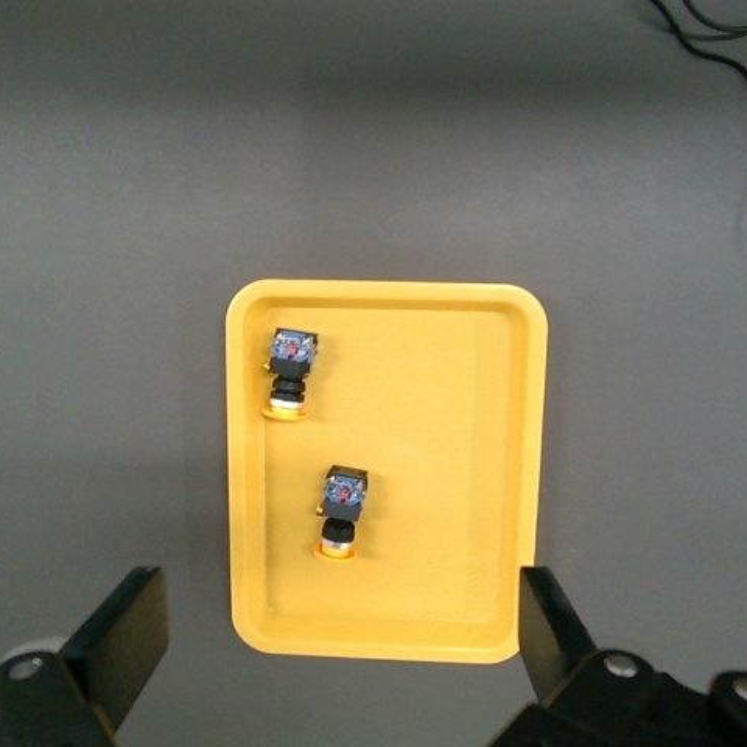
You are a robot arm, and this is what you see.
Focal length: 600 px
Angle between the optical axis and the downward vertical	8 deg
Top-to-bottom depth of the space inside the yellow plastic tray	2.8 cm
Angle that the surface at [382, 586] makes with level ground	0 deg
